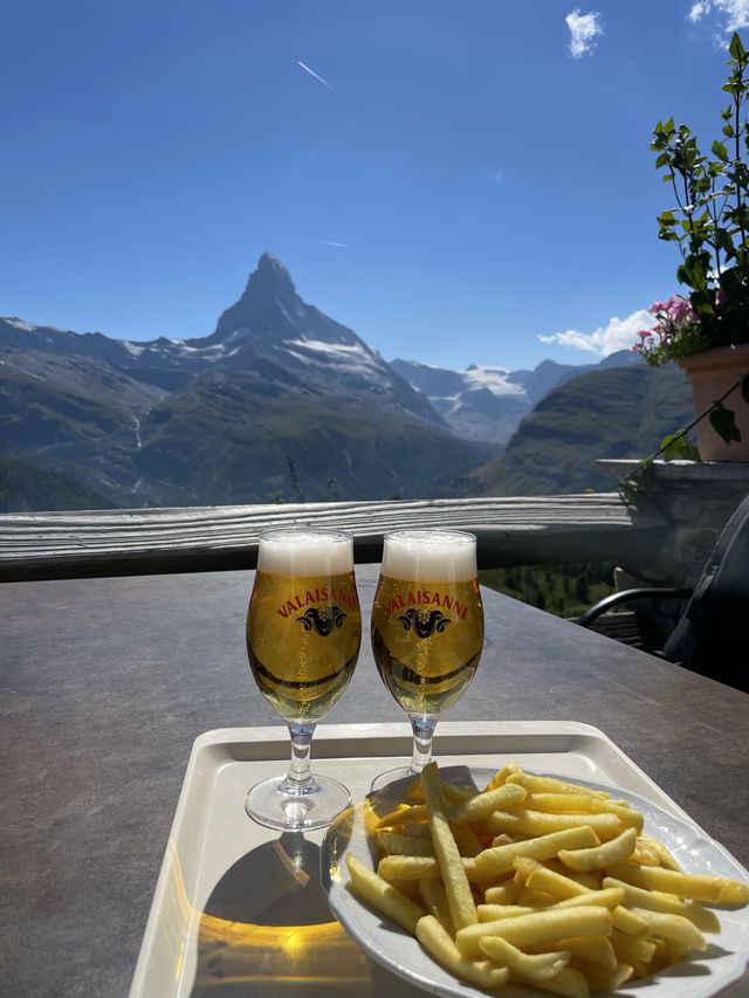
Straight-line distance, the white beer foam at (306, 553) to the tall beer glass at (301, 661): seven centimetres.
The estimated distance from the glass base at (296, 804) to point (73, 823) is thirteen centimetres.
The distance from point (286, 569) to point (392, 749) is seventeen centimetres.
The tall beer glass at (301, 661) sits sixty-five centimetres from the camera.
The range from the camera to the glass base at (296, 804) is sixty-four centimetres.
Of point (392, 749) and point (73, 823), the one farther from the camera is point (392, 749).
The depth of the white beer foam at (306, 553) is sixty-six centimetres.
